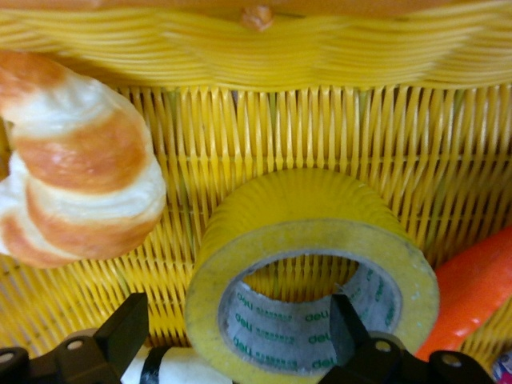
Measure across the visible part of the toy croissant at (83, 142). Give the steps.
Actual size ≈ 7.2 cm
Edge pixels: (83, 76), (83, 258)
Size in pixels = 258 − 76 = 182 px
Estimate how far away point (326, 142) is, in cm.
15.2
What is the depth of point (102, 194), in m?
0.115
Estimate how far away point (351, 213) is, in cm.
12.1
